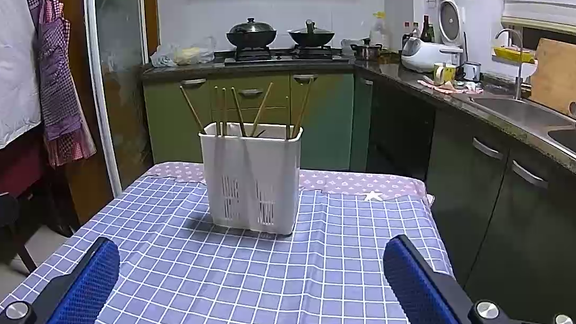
### Which half of the photo would a careless crop have to discard to lose the part of the pink patterned cloth @ (375, 185), left or right?
right

### Relative to the pink patterned cloth @ (375, 185), is the camera's pointing error a rightward one?
no

